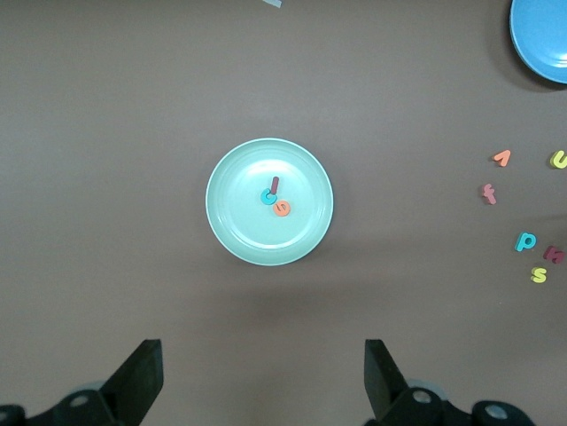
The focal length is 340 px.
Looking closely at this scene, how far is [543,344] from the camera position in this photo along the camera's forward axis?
0.57 meters

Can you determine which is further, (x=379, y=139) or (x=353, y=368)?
(x=353, y=368)

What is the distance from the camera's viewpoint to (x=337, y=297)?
0.57 m

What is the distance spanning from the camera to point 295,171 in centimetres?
53.8

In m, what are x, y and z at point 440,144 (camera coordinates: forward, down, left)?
(0.536, -0.114, -0.242)

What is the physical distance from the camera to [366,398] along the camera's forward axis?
0.59m

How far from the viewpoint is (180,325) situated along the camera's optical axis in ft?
1.91

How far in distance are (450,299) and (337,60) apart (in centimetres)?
42.4

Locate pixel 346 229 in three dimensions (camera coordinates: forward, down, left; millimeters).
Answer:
(556, 20, -98)

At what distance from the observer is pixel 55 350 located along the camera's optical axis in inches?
23.43

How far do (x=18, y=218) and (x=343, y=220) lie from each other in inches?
21.29

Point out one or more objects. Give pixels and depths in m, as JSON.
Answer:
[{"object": "green plate", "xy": [239, 222], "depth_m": 0.550}]

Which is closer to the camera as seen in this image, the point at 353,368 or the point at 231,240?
the point at 231,240

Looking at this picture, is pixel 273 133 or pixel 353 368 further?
pixel 353 368

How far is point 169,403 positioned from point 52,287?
28.4 cm

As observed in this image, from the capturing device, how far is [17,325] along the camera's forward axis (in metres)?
0.59

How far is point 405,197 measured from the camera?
1.796 ft

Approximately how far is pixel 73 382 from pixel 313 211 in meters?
0.52
